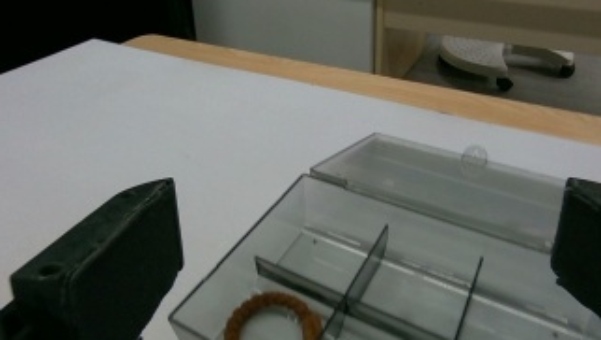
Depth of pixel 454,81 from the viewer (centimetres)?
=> 174.6cm
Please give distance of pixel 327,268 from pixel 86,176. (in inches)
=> 9.2in
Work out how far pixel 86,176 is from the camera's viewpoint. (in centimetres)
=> 36.4cm
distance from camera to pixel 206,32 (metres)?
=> 1.778m
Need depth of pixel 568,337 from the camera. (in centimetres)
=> 20.4cm
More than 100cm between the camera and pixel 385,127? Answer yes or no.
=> No
